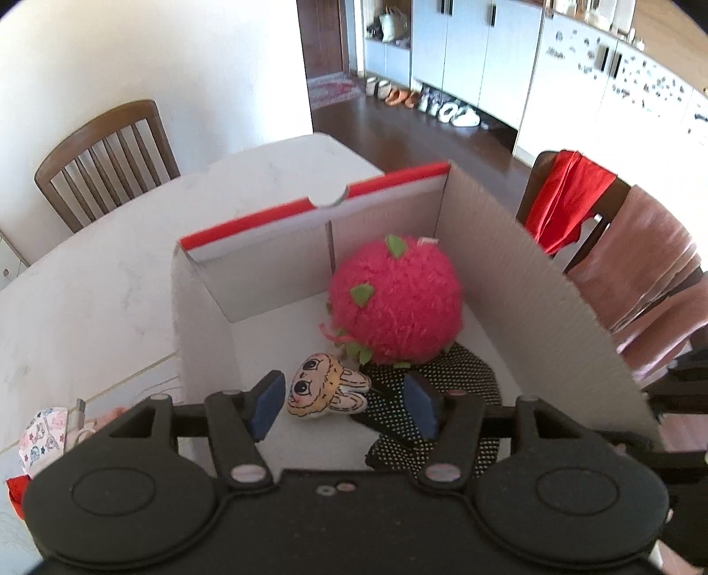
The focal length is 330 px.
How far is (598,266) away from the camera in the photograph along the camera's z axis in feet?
1.249

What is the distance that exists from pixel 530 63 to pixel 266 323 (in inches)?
69.13

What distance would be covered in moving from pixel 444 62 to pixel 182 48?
1605 millimetres

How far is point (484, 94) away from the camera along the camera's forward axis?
4.960 ft

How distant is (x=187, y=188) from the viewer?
38.1cm

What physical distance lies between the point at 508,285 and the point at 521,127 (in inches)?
68.57

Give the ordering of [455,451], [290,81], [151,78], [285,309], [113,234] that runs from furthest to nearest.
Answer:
[290,81] → [151,78] → [113,234] → [285,309] → [455,451]

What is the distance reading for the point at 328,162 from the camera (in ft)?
1.280

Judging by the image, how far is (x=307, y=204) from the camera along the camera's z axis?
0.641 ft

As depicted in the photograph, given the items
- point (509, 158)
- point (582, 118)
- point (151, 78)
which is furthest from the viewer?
point (509, 158)

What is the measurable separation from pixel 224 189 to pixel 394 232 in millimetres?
246

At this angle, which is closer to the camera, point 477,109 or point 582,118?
point 582,118

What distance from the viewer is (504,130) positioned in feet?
5.330

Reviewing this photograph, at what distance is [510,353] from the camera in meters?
0.221

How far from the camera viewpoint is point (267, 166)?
0.391m

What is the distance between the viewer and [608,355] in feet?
0.440

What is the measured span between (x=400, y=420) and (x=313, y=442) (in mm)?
62

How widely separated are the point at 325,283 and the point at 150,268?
201mm

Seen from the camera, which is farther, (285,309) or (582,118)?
(582,118)

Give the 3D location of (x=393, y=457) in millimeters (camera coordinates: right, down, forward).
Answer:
(28, 102, 191)

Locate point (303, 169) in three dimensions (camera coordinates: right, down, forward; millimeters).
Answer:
(-57, -161, 384)

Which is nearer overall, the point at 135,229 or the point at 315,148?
the point at 135,229

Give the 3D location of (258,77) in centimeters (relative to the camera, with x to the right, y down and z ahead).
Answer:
(-29.8, -72.0, 86.2)
